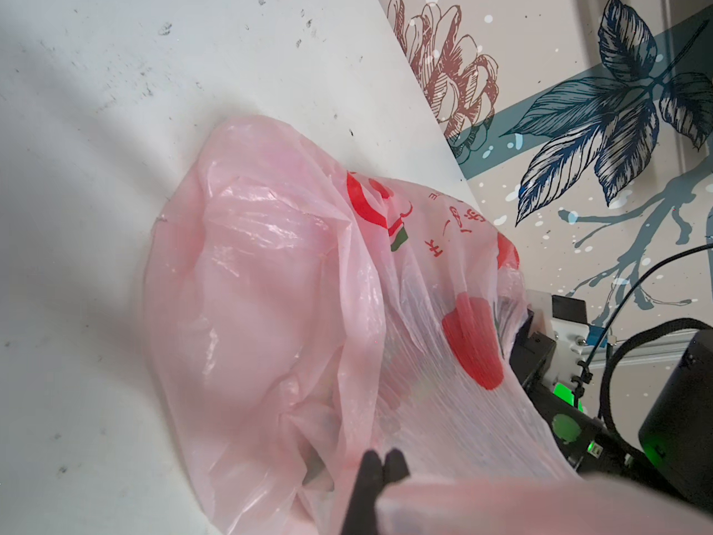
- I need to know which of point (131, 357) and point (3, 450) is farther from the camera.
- point (131, 357)
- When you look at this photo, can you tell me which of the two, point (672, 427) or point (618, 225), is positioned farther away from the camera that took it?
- point (618, 225)
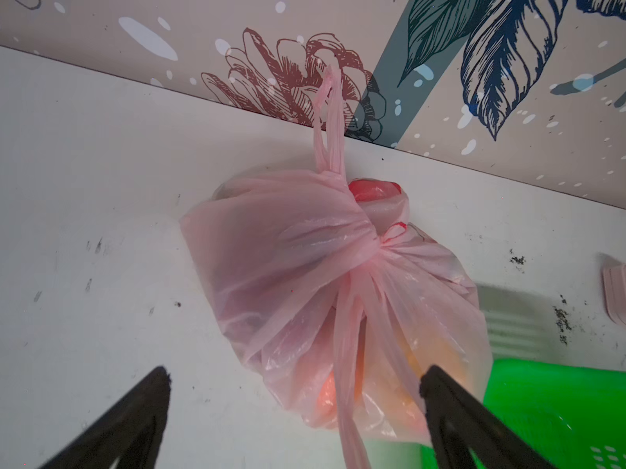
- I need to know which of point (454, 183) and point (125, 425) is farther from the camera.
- point (454, 183)
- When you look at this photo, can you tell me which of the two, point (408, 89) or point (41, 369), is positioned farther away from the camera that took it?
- point (408, 89)
